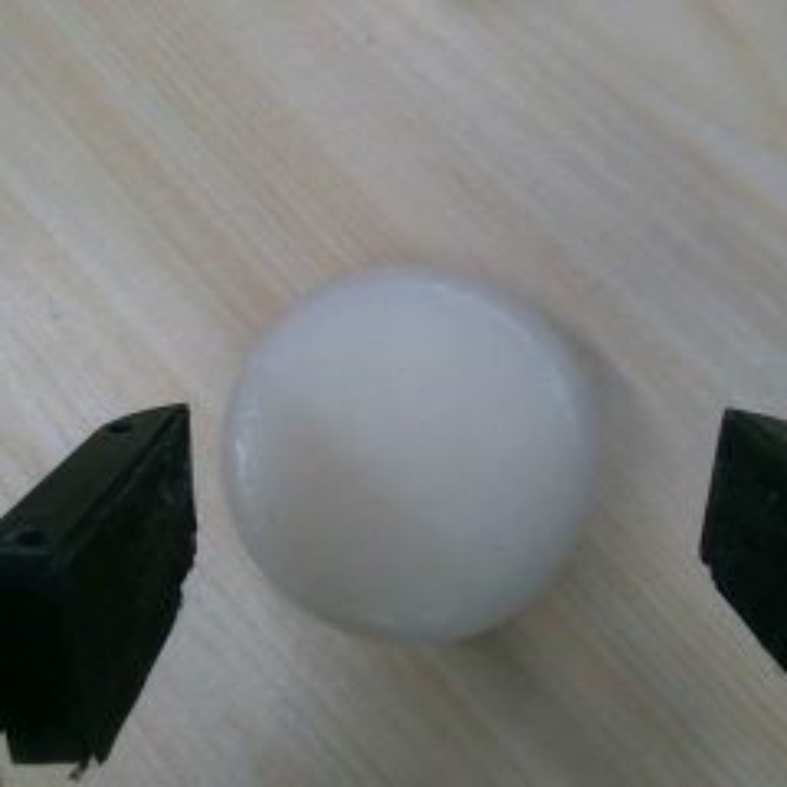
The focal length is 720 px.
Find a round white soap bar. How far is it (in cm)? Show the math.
Position in the image: (411, 444)
Endpoints: (224, 452), (595, 452)
Size in pixels = 595 - 224 = 371 px
Real size ≈ 6.1 cm
Distance from the camera = focal length · real size / size in pixels = 720 · 6.1 / 371 = 11.8 cm
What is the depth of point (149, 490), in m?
0.08
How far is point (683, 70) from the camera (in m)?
0.15
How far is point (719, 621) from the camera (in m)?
0.15
